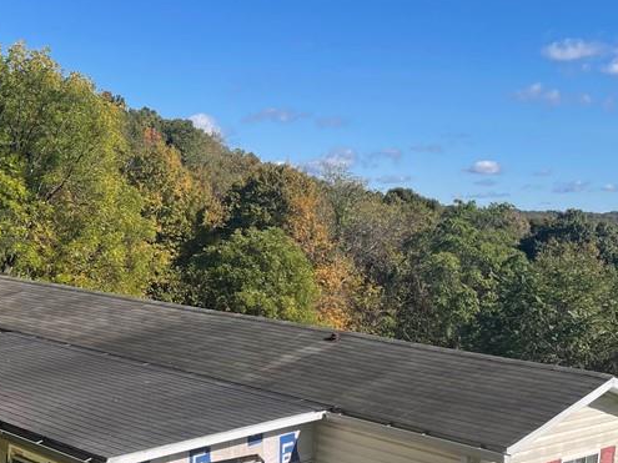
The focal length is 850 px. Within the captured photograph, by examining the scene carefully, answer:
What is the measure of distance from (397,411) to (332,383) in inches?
47.8

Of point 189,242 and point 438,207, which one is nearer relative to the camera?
point 189,242

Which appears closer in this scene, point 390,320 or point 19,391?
point 19,391

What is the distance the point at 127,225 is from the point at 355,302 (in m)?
14.1

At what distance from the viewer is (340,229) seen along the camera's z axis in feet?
175

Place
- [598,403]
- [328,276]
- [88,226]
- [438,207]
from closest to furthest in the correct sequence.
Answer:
[598,403], [88,226], [328,276], [438,207]

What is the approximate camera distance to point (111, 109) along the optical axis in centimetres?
4118

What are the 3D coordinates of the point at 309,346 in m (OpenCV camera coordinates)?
(0.00, 1.60, 11.81)

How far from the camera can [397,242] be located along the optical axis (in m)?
54.2

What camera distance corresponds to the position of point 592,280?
3081 centimetres

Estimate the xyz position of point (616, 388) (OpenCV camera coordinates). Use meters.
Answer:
(3.46, 1.82, 10.17)

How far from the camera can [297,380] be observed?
1046 cm

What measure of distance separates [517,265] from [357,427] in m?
32.9

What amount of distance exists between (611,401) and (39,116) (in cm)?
3341

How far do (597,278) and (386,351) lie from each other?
22015 millimetres

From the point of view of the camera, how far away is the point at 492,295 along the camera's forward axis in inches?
1375

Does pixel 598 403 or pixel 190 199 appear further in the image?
pixel 190 199

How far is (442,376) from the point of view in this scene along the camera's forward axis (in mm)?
10265

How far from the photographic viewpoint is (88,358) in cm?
1165

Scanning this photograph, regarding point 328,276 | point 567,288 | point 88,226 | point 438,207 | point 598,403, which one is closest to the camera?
point 598,403

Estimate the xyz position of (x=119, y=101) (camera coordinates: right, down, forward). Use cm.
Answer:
(-1609, -1101, 7157)

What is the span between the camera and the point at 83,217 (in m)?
38.8

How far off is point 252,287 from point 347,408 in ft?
96.0
